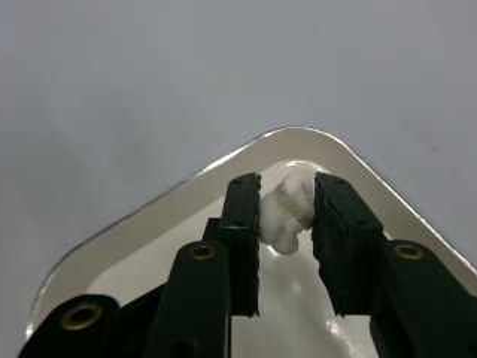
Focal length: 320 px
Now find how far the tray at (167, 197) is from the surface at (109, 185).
4.6 cm.
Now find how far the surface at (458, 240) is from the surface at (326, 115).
8.9 cm.
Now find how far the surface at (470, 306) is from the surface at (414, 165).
11.8 cm.
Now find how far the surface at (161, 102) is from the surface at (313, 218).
13.7 cm.
